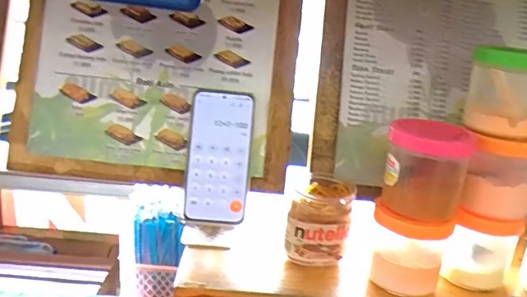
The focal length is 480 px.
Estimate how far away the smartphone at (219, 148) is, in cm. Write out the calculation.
Edges: (225, 90), (213, 223)
Real size across the line of sight ≈ 16.4 cm
Size in pixels = √((225 - 213)² + (223 - 90)²) = 134 px
Depth = focal length · real size / size in pixels = 480 · 16.4 / 134 = 58.7 cm
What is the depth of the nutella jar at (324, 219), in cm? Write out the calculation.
Edges: (328, 175), (308, 265)
Real size across the line of sight ≈ 11.1 cm
Size in pixels = √((328 - 308)² + (265 - 175)²) = 92 px
Depth = focal length · real size / size in pixels = 480 · 11.1 / 92 = 57.9 cm
